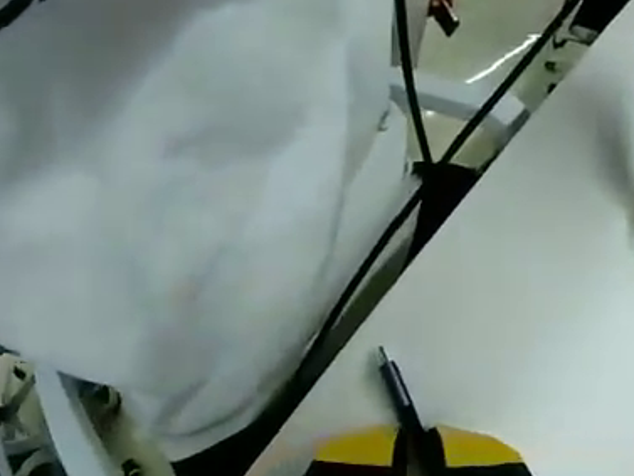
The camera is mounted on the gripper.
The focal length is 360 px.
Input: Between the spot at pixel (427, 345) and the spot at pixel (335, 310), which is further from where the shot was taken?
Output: the spot at pixel (335, 310)
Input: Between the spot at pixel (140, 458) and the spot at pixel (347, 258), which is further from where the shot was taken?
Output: the spot at pixel (140, 458)
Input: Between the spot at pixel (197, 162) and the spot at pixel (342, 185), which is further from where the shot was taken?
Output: the spot at pixel (342, 185)
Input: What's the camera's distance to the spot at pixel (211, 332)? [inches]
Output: ~8.3 in
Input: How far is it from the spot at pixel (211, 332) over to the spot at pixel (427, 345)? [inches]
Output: ~5.4 in
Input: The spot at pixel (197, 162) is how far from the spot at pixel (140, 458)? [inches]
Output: ~47.6 in
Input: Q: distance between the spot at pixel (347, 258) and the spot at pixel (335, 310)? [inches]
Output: ~1.6 in
